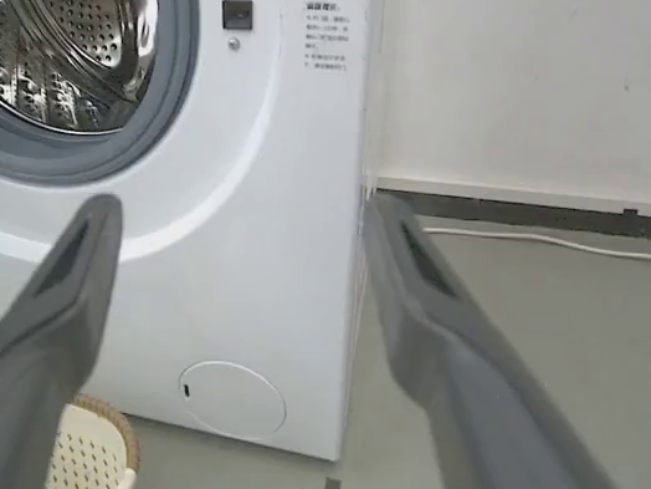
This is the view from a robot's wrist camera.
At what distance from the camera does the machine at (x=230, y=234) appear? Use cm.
Somewhere near 51.4 centimeters.
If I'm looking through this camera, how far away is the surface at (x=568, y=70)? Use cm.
The surface at (x=568, y=70) sits about 92.8 centimeters away.
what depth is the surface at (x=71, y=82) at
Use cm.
Approximately 79.4 centimeters.
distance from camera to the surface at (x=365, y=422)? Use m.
Depth: 0.745 meters.
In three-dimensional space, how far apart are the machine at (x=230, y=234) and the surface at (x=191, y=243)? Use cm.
~3.9 centimeters
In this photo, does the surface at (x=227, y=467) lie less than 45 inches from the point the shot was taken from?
yep
